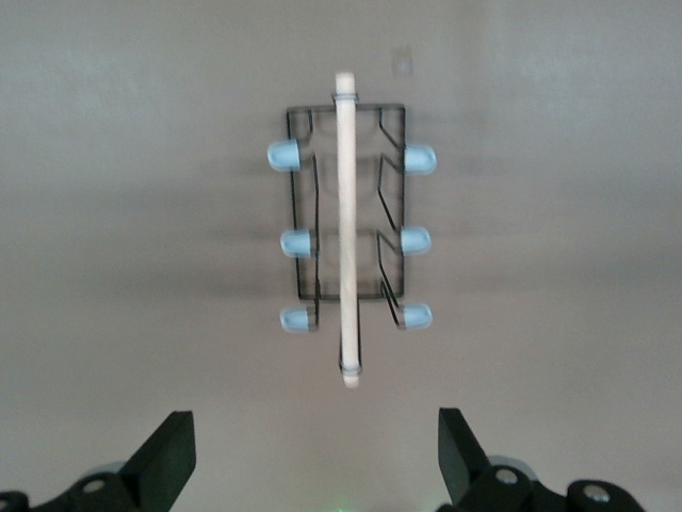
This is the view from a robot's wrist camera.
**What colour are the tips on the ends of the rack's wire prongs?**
Light blue

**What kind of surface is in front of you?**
A plain, smooth grey surface

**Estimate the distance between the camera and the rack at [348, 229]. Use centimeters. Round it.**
The rack at [348, 229] sits about 31 centimetres away.

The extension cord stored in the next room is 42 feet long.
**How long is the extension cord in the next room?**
42 feet

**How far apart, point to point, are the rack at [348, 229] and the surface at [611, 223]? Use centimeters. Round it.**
Just about 36 centimetres.

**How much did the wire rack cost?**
I can't tell from the photo

